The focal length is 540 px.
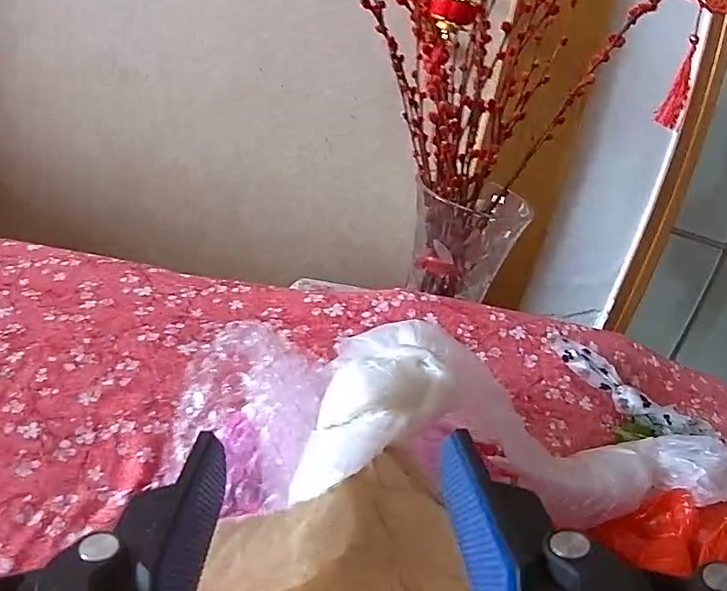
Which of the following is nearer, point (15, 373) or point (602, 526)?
point (602, 526)

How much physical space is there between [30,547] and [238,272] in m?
0.81

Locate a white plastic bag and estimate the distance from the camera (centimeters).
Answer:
(399, 390), 20.0 centimeters

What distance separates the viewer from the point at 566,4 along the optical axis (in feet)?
2.32

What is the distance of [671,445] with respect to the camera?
25.1 centimetres

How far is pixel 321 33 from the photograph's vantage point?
753mm

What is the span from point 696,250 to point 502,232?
3.488ft

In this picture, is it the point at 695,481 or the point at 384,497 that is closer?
the point at 384,497

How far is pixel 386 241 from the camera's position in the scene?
943mm

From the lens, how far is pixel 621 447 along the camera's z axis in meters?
0.25

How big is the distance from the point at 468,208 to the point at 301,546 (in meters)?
0.45

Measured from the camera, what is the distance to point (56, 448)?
22.7cm

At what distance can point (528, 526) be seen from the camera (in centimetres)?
8.3

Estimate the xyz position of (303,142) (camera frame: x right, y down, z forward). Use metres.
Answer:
(-0.095, -0.250, 0.846)

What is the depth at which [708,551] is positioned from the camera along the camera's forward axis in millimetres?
192

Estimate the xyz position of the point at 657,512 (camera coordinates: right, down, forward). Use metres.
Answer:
(0.154, 0.109, 0.229)

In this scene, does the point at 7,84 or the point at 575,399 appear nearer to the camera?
the point at 575,399

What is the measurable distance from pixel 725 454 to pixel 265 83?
782 mm
